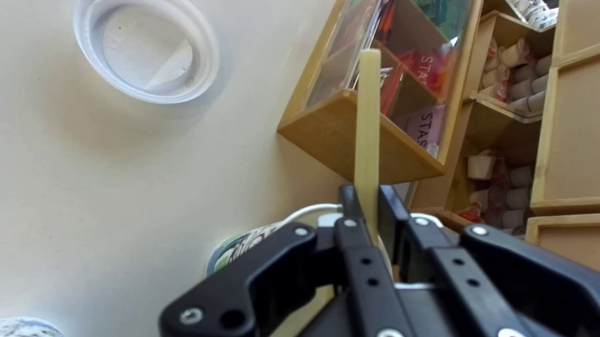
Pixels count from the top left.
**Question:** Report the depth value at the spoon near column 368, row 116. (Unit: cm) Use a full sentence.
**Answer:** From where the picture was taken, the spoon near column 368, row 116 is about 17.7 centimetres away.

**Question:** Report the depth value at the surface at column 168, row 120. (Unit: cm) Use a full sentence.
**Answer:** From where the picture was taken, the surface at column 168, row 120 is about 25.5 centimetres away.

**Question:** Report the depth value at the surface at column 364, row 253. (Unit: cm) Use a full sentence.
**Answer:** From where the picture was taken, the surface at column 364, row 253 is about 10.1 centimetres away.

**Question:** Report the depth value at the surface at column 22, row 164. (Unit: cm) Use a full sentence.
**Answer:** From where the picture was taken, the surface at column 22, row 164 is about 20.4 centimetres away.

